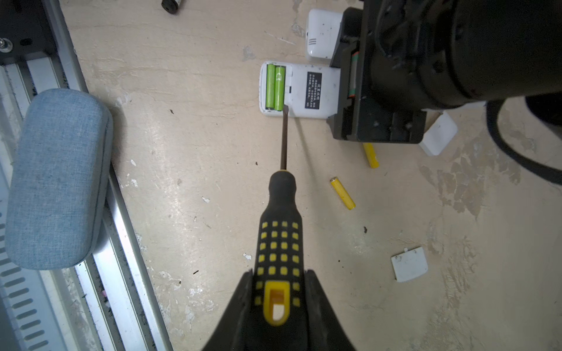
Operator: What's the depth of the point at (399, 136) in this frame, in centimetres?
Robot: 16.0 centimetres.
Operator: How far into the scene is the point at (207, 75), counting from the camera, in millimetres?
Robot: 229 millimetres.
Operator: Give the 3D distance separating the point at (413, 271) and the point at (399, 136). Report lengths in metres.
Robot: 0.205 metres.
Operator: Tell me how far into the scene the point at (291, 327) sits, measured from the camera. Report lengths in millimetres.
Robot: 63 millimetres.
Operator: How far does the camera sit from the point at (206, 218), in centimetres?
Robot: 23.0 centimetres.
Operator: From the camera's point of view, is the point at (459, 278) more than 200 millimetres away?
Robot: Yes.
